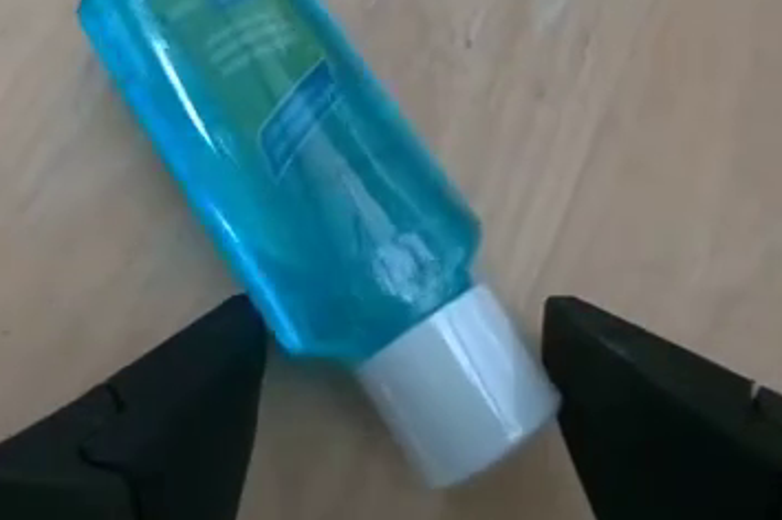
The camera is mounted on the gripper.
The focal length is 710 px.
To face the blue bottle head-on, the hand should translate 9 mm left and 18 mm up.
